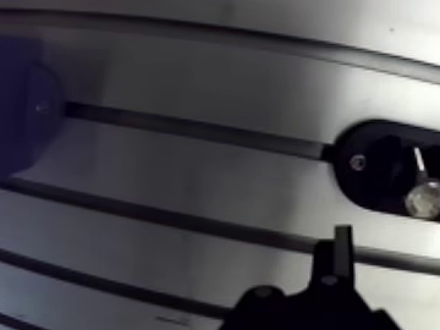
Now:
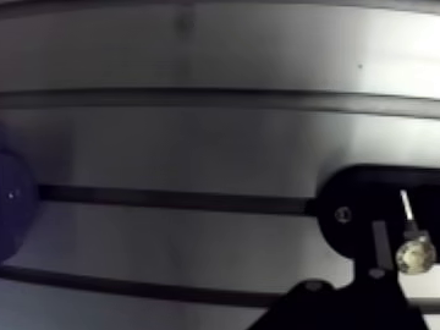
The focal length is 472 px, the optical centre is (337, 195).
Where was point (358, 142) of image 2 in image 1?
[380, 98]
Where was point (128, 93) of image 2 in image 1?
[170, 25]
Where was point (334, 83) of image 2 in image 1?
[364, 42]
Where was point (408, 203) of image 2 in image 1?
[421, 158]
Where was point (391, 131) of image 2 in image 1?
[412, 93]
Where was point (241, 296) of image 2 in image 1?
[247, 233]
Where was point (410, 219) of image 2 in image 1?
[421, 170]
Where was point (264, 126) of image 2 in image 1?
[295, 72]
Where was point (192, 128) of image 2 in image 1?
[227, 65]
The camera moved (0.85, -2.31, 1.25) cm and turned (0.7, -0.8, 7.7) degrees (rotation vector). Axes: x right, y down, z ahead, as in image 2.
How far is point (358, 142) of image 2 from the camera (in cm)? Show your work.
In image 1: (380, 98)
Lens distortion: small
Without the rotation = (380, 98) rotated by (-0.7, 0.8, -7.7) degrees = (374, 99)
Parallax in y = 99 − 142 = -43 px
Pixels from centre = 99 − 195 = -96 px
Depth = (focal length × move down − pixels from centre × move ahead) / parallax = (472 × (-2.31) − (-96) × 1.25) / (-43) = (-1090.32 − (-120)) / (-43) = -970.32 / (-43) = 22.6 cm
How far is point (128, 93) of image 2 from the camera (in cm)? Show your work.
In image 1: (170, 25)
Lens distortion: too large to triangulate
Depth by eye ≈ 21.2 cm
